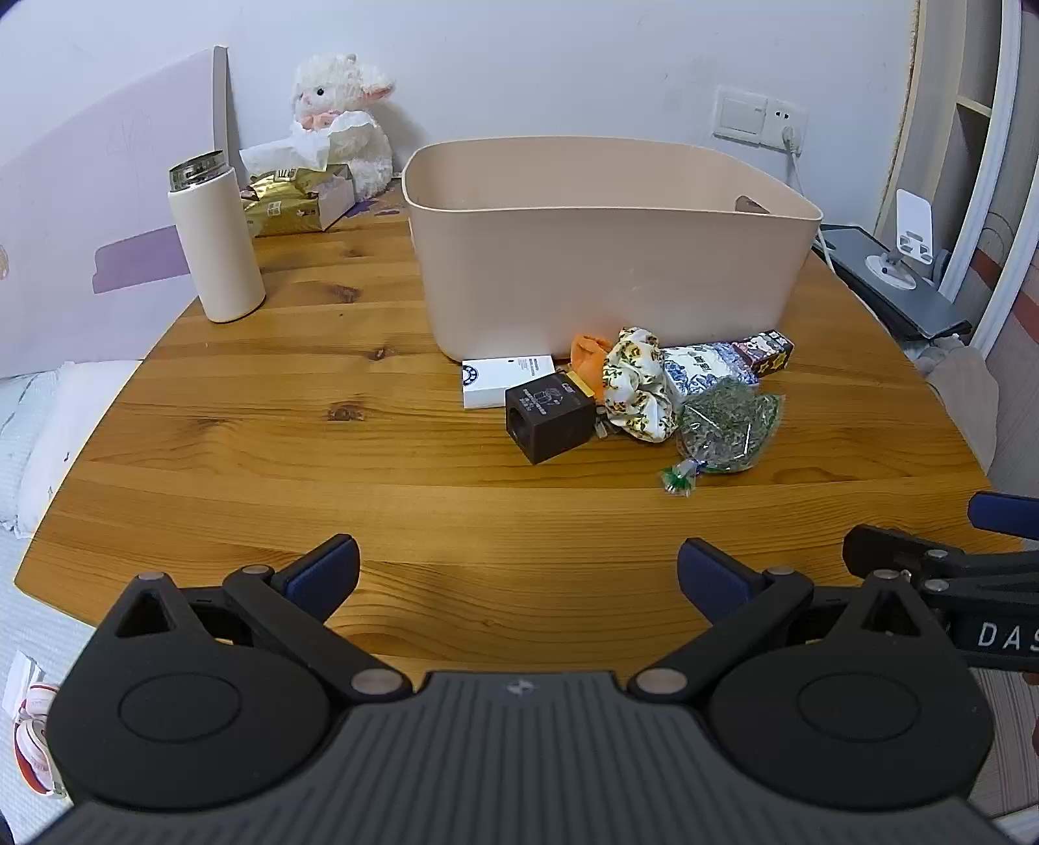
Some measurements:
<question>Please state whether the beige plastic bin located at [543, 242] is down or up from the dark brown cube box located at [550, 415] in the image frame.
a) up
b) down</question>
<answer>a</answer>
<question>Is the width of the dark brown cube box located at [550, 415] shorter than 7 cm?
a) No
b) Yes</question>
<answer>b</answer>
